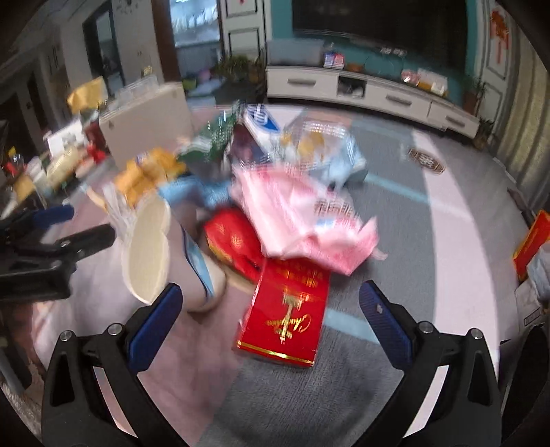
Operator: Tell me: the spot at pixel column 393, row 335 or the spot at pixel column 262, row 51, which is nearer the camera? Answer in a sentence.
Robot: Measured from the camera, the closer of the spot at pixel column 393, row 335 and the spot at pixel column 262, row 51 is the spot at pixel column 393, row 335.
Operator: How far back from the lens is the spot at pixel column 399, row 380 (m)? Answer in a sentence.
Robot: In camera coordinates, the spot at pixel column 399, row 380 has a depth of 0.117 m.
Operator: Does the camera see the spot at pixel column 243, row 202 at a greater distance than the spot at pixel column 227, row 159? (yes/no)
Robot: no
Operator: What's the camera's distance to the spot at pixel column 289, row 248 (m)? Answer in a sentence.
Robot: The z-distance from the camera to the spot at pixel column 289, row 248 is 0.147 m.
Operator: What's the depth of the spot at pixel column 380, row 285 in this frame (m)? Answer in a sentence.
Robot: The depth of the spot at pixel column 380, row 285 is 0.179 m.
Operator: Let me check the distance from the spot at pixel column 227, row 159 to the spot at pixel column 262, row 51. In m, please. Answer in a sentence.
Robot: The distance of the spot at pixel column 227, row 159 from the spot at pixel column 262, row 51 is about 2.104 m.
